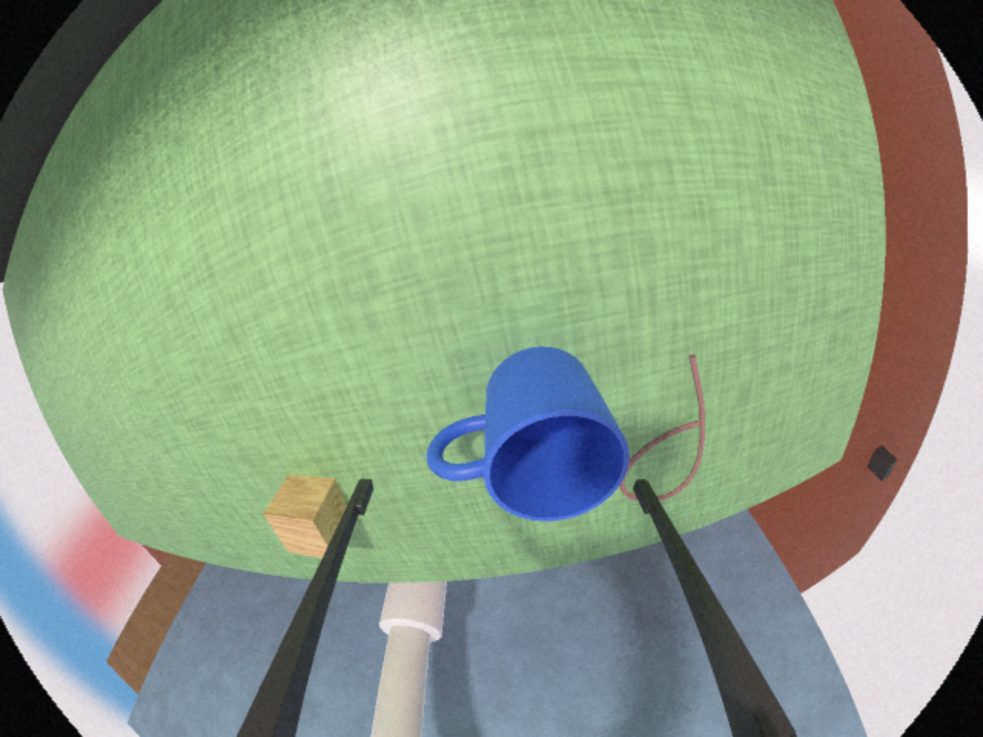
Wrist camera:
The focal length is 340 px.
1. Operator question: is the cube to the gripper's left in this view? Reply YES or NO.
YES
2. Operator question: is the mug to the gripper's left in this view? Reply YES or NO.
NO
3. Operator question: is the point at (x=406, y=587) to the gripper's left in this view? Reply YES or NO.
YES
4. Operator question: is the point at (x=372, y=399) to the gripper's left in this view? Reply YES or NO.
YES
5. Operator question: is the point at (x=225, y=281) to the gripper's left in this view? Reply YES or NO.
YES
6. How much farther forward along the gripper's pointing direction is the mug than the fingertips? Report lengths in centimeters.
9.4cm
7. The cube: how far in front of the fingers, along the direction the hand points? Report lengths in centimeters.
7.0cm
